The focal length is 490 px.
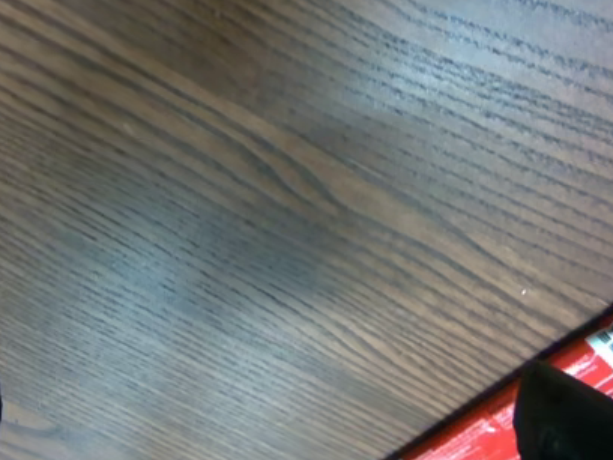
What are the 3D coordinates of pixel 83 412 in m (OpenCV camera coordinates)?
(-0.096, 0.079, 0.202)

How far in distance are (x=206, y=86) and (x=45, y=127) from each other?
0.057 metres

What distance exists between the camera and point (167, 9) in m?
0.143

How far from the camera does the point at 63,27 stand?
14.4cm

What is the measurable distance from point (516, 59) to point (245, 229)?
100 millimetres

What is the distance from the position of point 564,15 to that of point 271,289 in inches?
4.95

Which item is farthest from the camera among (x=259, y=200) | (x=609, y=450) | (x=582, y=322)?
(x=582, y=322)

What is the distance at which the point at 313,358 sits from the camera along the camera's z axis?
7.58 inches

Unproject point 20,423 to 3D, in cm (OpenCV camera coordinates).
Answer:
(-12.6, 8.6, 20.4)

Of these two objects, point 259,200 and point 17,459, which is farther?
point 17,459

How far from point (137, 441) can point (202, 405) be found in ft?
0.121

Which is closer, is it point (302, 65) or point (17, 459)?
point (302, 65)

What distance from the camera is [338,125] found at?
0.158 meters

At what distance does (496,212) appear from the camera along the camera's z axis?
17.1 centimetres

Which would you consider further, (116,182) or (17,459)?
(17,459)

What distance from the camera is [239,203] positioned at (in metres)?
0.168

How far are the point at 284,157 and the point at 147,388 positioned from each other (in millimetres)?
113

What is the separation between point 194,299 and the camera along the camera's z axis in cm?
18.1

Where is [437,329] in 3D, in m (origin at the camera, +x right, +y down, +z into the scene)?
(0.048, 0.037, 0.189)

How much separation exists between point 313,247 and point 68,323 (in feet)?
0.334

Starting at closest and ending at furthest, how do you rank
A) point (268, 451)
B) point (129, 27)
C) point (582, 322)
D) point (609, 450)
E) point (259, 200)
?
point (609, 450)
point (129, 27)
point (259, 200)
point (582, 322)
point (268, 451)

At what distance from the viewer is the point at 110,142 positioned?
0.158 metres

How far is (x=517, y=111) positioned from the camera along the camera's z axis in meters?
0.159
